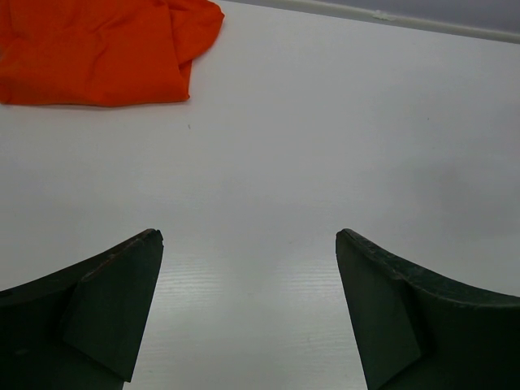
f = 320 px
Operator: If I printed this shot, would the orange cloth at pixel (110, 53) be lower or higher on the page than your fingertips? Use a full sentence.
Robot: The orange cloth at pixel (110, 53) is higher in the shot.
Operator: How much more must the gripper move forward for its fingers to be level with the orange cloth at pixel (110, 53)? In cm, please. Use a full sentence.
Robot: The approach-axis offset between the TCP and the orange cloth at pixel (110, 53) is 32.6 cm.
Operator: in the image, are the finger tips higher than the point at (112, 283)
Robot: Yes.
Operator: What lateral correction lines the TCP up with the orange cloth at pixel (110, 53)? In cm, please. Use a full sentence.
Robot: The left-right offset of the orange cloth at pixel (110, 53) with respect to the end effector is 19.0 cm left.
